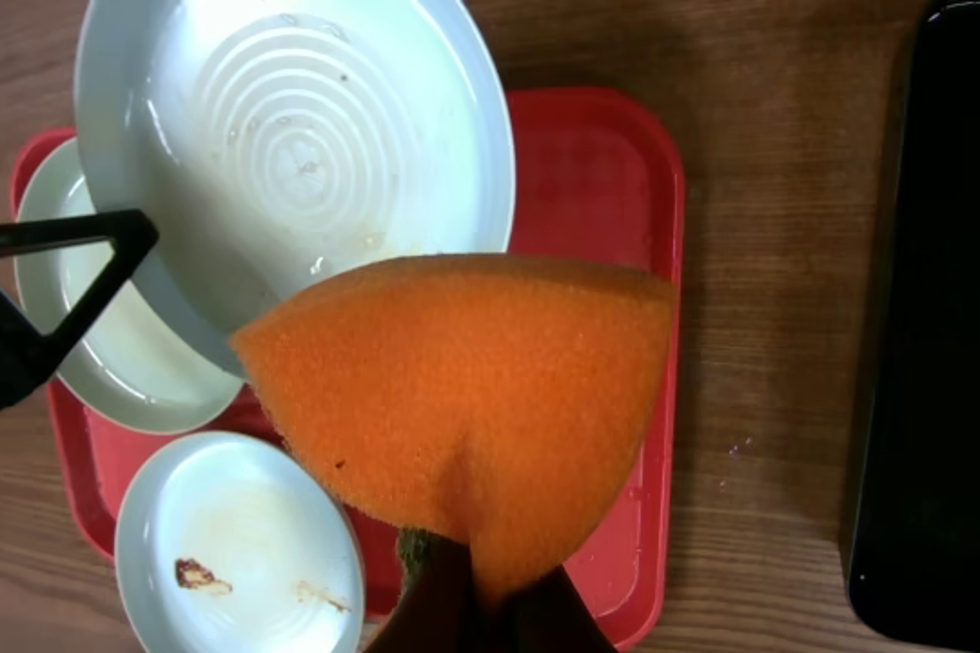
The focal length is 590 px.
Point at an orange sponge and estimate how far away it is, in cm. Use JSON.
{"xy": [454, 372], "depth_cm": 7.4}
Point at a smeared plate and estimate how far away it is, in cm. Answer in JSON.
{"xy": [236, 554], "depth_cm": 38.7}
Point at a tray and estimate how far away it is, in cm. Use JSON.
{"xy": [599, 169], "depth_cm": 28.0}
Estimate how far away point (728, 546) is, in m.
0.304
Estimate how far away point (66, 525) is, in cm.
44.2
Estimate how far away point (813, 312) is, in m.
0.270
